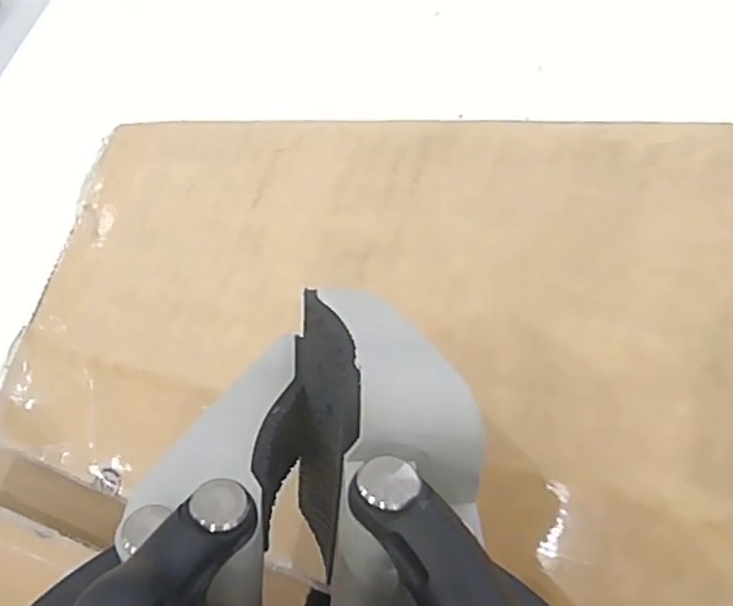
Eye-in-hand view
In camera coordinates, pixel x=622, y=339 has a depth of thirteen centimetres.
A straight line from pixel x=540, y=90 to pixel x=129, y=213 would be twenty-four centimetres long.
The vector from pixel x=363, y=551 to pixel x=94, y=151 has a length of forty-six centimetres.
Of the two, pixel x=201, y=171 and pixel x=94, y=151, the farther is pixel x=94, y=151.
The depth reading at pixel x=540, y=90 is thirty-four centimetres.
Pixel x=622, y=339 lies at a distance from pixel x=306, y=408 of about six centimetres.
